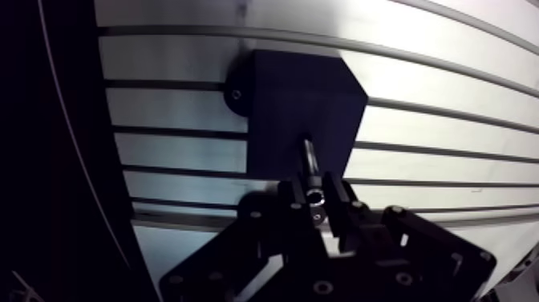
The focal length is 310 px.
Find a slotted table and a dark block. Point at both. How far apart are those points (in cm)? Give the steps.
Slotted table: at (449, 105), depth ~ 26.8 cm
Dark block: at (301, 116), depth ~ 19.6 cm
Offset in the image plane ~ 17.0 cm
Depth offset = 26.8 - 19.6 = 7.2 cm
Total distance = sqrt(offset in the image plane**2 + depth offset**2) = sqrt(17.0**2 + 7.2**2) = 18.5 cm
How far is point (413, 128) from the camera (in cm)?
28.6
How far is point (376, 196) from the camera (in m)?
0.347
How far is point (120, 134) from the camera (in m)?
0.284
